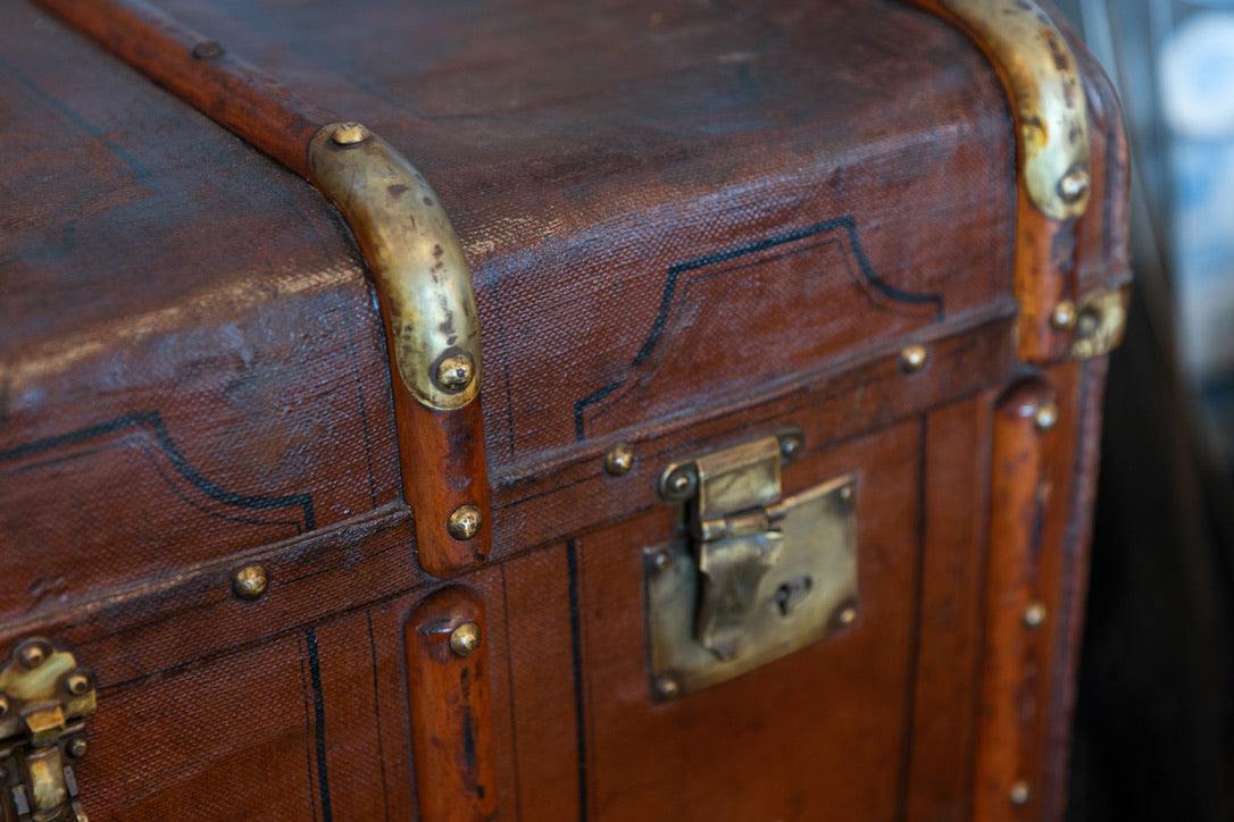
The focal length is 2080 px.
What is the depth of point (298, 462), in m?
0.581
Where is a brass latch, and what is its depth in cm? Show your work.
Position in the image: (747, 567)
Edge pixels: (670, 697), (801, 436)
Span in the image = √((801 − 670)² + (697 − 436)²) = 292 px
True span ≈ 9.5 cm
Depth = focal length × true span ÷ span in the image = 2080 × 9.5 ÷ 292 = 67.7 cm
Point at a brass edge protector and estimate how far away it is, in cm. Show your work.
Position in the image: (405, 261)
Edge pixels: (345, 124), (469, 402)
Span in the image = √((469 − 345)² + (402 − 124)²) = 304 px
True span ≈ 8.5 cm
Depth = focal length × true span ÷ span in the image = 2080 × 8.5 ÷ 304 = 58.2 cm
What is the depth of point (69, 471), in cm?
55.0
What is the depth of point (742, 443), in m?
0.663
